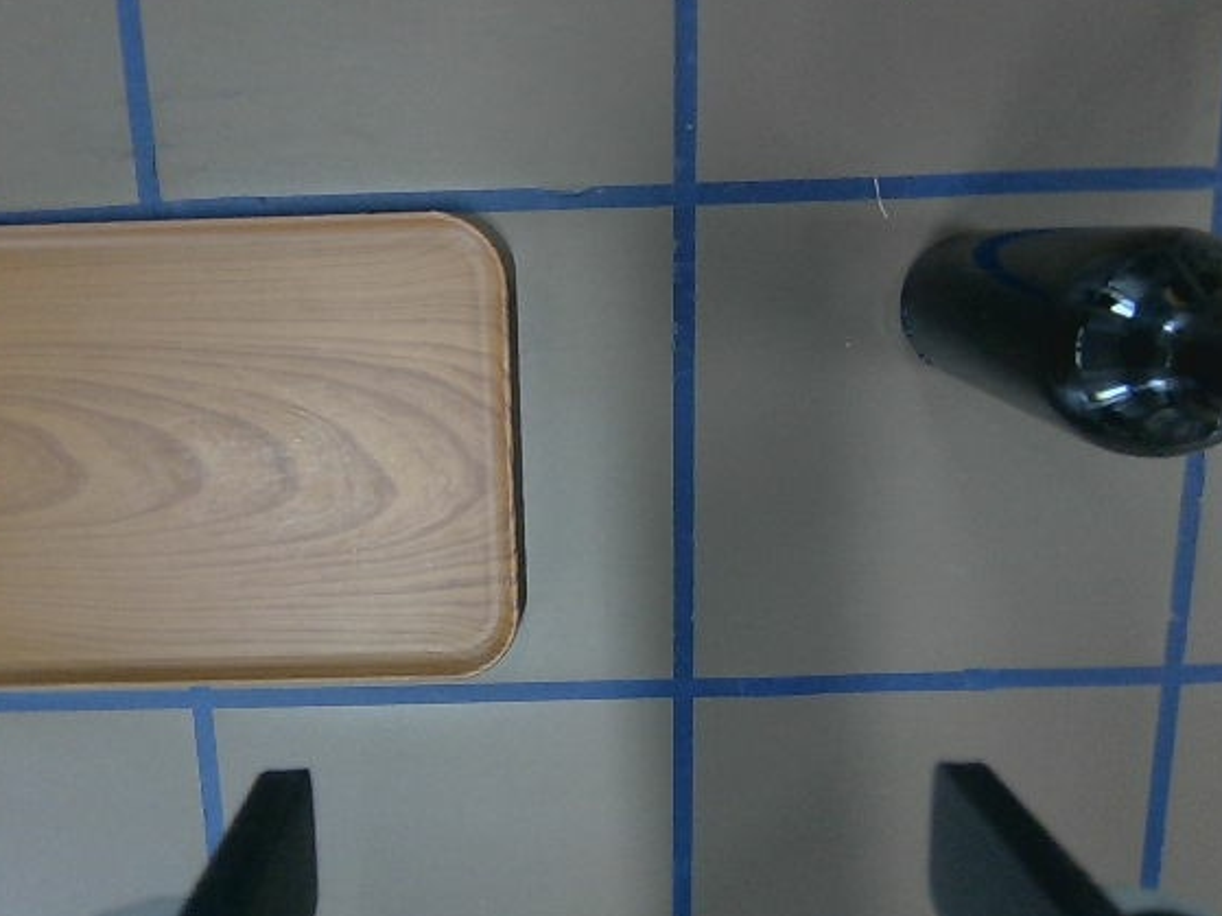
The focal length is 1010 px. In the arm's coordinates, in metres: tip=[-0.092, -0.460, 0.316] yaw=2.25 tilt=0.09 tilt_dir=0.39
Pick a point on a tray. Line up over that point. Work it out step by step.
Tray: at (191, 447)
Going straight down, the gripper lands at: (580, 419)
Gap right in the image ≈ -0.186 m
Gap up in the image ≈ -0.012 m
Image right, in the arm's axes = (cos(yaw), sin(yaw)) = (cos(2.25), sin(2.25)) = (-0.628, 0.778)
Image up, in the arm's axes = (-sin(yaw), cos(yaw)) = (-0.778, -0.628)
Move = gap right × image right + gap up × image up = -0.186 × (-0.628, 0.778) + (-0.012) × (-0.778, -0.628) = (0.126, -0.137) m
New position = tip + move = (-0.092, -0.460) + (0.126, -0.137) = (0.034, -0.597) m
Length of the move = √(0.126² + (-0.137)²) = 0.186 m
Lined up before moving (within 0.02 m)? 0.186 ≥ 0.02, so no
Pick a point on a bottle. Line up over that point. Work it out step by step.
Bottle: at (1076, 337)
Going straight down, the gripper lands at: (580, 419)
Gap right in the image ≈ 0.151 m
Gap up in the image ≈ 0.053 m
Image right, in the arm's axes = (cos(yaw), sin(yaw)) = (cos(2.25), sin(2.25)) = (-0.628, 0.778)
Image up, in the arm's axes = (-sin(yaw), cos(yaw)) = (-0.778, -0.628)
Move = gap right × image right + gap up × image up = 0.151 × (-0.628, 0.778) + 0.053 × (-0.778, -0.628) = (-0.136, 0.084) m
New position = tip + move = (-0.092, -0.460) + (-0.136, 0.084) = (-0.228, -0.376) m
Length of the move = √((-0.136)² + 0.084²) = 0.160 m
Lined up before moving (within 0.02 m)? 0.160 ≥ 0.02, so no
